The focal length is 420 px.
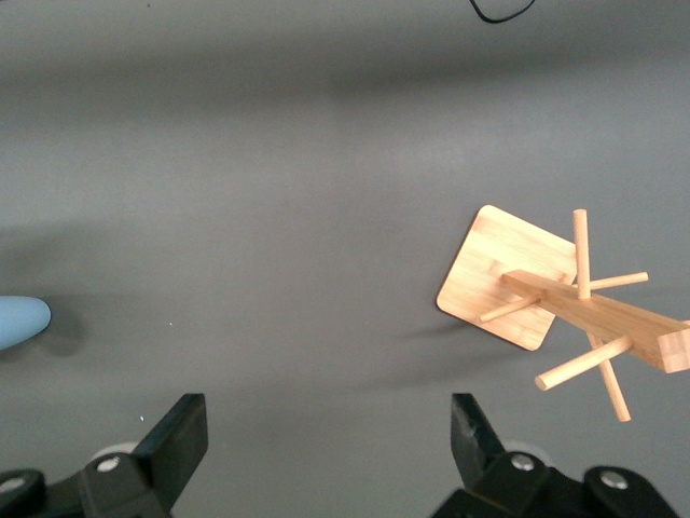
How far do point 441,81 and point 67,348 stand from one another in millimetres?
690

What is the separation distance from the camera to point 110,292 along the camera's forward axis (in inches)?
24.91

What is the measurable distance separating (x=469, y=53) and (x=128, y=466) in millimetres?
631

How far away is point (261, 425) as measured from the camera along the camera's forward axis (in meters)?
0.630

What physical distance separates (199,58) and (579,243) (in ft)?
1.837

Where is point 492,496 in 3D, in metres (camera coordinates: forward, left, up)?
(0.090, -0.031, -0.051)

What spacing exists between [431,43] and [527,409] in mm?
543

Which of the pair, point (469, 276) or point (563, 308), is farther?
point (469, 276)

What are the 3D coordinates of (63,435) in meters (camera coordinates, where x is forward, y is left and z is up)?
(0.649, 0.448, -0.275)

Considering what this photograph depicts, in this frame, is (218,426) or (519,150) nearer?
(519,150)

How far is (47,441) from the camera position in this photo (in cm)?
65.1

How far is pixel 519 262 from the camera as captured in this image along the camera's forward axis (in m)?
0.588

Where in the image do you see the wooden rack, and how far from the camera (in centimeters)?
[561,297], 40.1 centimeters

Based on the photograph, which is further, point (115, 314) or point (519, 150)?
point (115, 314)

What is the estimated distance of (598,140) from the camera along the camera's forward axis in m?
0.579

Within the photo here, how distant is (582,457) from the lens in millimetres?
604

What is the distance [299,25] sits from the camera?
1.952ft

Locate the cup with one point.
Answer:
[22,319]

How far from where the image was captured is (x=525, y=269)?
588 mm
